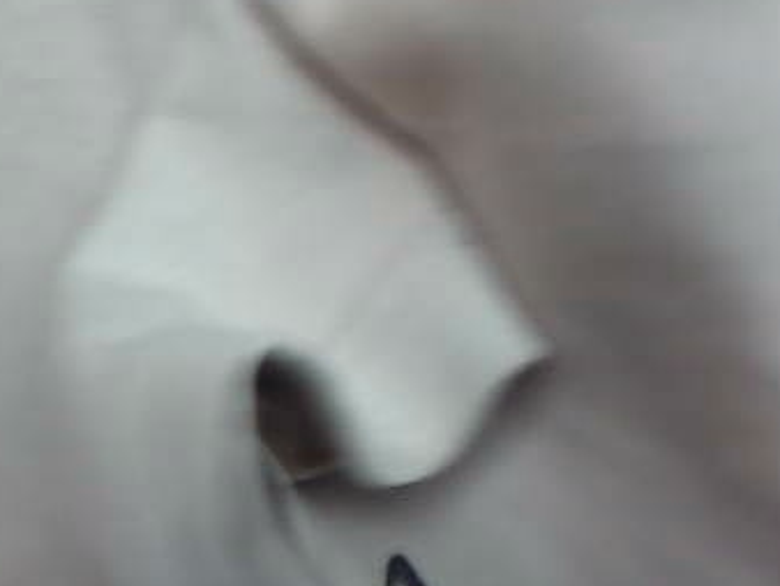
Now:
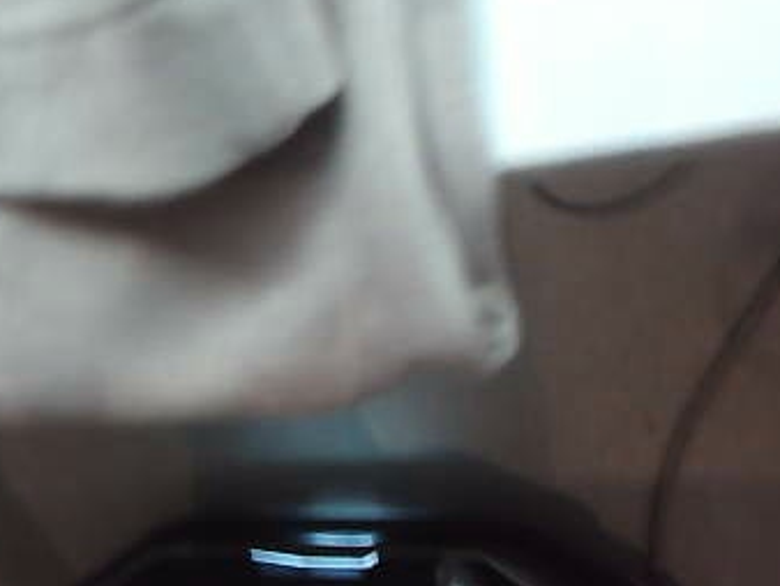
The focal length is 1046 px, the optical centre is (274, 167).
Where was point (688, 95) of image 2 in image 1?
out of view
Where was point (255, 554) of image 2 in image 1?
out of view
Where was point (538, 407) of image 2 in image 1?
out of view
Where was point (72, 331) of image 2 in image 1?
out of view
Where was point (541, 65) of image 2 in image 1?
out of view
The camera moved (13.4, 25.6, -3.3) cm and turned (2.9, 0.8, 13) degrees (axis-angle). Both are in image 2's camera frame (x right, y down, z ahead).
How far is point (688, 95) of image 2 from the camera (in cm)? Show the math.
In image 1: out of view, so can't triangulate
Estimated depth ≈ 12.0 cm
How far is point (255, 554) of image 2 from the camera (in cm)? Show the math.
In image 1: out of view, so can't triangulate
Estimated depth ≈ 86.1 cm
